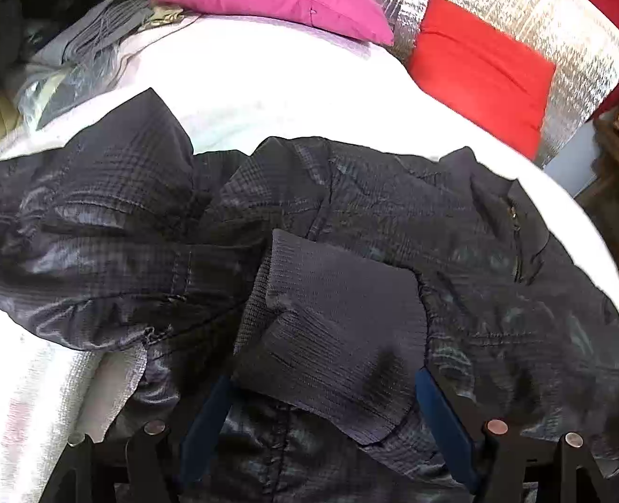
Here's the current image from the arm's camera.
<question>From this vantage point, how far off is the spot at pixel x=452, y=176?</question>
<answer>0.270 meters.</answer>
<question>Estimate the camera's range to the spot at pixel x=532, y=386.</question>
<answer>0.149 meters.</answer>
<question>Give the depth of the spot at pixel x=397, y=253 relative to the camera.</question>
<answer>0.192 meters.</answer>
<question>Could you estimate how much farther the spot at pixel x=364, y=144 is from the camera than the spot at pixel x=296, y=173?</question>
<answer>0.104 meters.</answer>
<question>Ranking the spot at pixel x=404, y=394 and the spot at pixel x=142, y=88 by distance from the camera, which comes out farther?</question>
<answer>The spot at pixel x=142, y=88.</answer>
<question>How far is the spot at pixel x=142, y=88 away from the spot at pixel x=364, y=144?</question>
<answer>0.348 meters.</answer>
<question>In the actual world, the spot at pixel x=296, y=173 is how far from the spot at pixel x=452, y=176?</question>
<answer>0.170 meters.</answer>
